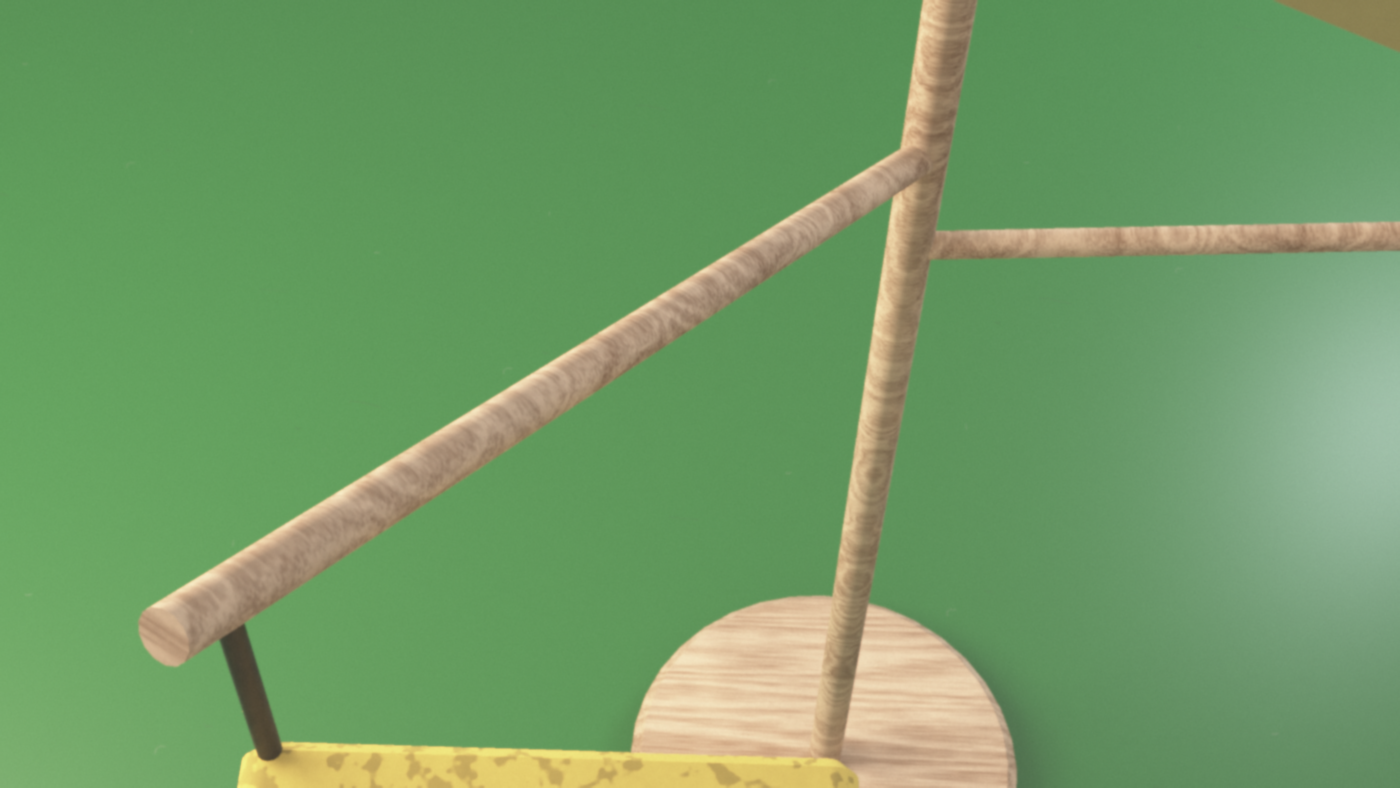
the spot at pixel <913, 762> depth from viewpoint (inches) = 22.2
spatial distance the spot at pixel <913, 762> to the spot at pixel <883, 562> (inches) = 3.1
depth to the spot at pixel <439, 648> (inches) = 23.6
